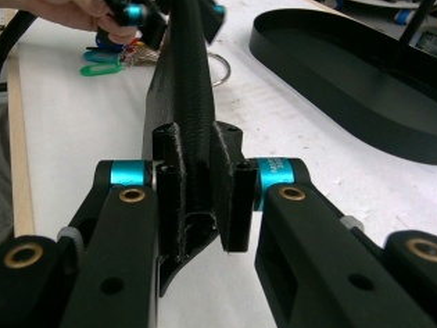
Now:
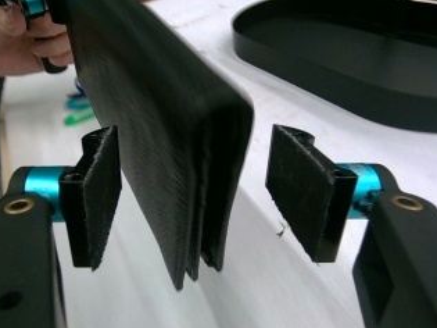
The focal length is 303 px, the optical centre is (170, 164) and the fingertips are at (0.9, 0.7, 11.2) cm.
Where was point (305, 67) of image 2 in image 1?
[312, 78]
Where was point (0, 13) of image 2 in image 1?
out of view
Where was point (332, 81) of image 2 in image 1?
[331, 95]
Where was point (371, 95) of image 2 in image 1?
[360, 114]
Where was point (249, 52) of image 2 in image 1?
[263, 52]
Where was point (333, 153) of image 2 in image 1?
[320, 155]
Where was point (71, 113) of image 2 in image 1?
[88, 65]
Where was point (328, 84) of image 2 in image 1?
[327, 97]
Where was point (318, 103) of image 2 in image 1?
[314, 111]
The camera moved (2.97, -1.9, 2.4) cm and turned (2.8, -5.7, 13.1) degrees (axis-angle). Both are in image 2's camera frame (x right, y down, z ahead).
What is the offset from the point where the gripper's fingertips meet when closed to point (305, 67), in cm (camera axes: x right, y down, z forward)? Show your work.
In image 1: (312, 78)
Lens distortion: small
With the camera's turn undone = (312, 78) rotated by (-2.8, 5.7, -13.1) degrees = (325, 56)
Disparity in x = 325 - 305 = 20 px
Pixels from centre = 325 - 170 = 155 px
Depth = (focal length * move right - pixels from centre * move ahead) / disparity = (303 * 2.97 - 155 * 2.4) / 20 = (899.91 - 372) / 20 = 527.91 / 20 = 26.4 cm
Right of the camera ~ 11.9 cm
Down from the camera ~ -8.6 cm
From the fingertips = (right, down, depth) - fingertips = (11.9, -8.6, 26.4) - (0.9, 0.7, 11.2) = (11.0, -9.3, 15.2) cm
Would the fingertips close on that exact spot? no
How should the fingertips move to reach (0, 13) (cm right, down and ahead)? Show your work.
In image 1: out of view, so can't triangulate
Depth by eye ~ 26.4 cm
Right of the camera ~ -15.0 cm
Down from the camera ~ -13.4 cm
From the fingertips = (right, down, depth) - fingertips = (-15.0, -13.4, 26.4) - (0.9, 0.7, 11.2) = (-15.9, -14.1, 15.2) cm
Would the fingertips close on that exact spot? no
